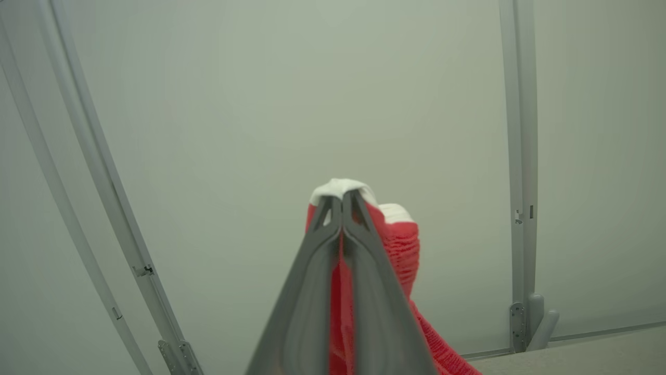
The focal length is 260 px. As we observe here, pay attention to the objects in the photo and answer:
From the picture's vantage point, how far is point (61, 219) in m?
0.515

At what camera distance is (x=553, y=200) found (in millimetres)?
593

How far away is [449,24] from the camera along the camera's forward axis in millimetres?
532

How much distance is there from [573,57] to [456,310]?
0.660 meters

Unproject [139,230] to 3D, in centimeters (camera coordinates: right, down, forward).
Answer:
(-54.2, 14.4, 69.8)

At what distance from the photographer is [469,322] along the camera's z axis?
2.210 ft

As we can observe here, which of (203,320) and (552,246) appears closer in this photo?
(552,246)

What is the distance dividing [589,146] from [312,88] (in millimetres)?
649

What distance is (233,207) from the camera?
2.168 ft

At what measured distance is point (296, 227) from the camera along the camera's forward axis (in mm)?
657

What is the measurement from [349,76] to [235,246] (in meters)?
0.524

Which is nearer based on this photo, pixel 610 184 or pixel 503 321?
pixel 610 184

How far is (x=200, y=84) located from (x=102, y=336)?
0.653m

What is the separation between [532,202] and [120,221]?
1.055 meters

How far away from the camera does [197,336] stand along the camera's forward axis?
0.765m

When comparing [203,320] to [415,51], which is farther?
[203,320]

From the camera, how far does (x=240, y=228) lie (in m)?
0.672

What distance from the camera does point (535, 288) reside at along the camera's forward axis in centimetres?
64.8

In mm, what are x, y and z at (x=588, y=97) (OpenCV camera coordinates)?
(567, -182, 536)

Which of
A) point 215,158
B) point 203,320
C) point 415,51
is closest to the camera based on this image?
point 415,51

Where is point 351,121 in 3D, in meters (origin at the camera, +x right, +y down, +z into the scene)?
(0.044, -0.135, 0.590)

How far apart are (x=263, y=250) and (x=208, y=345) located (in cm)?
39.2

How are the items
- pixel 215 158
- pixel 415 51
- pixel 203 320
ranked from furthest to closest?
pixel 203 320 → pixel 215 158 → pixel 415 51
